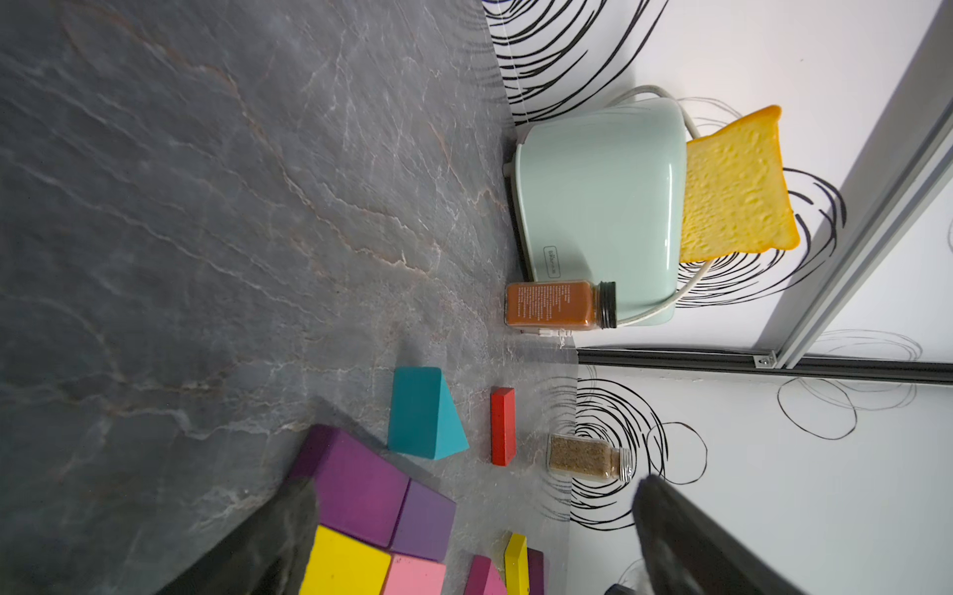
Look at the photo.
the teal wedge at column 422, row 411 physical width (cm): 3.6
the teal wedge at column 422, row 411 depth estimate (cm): 17.0
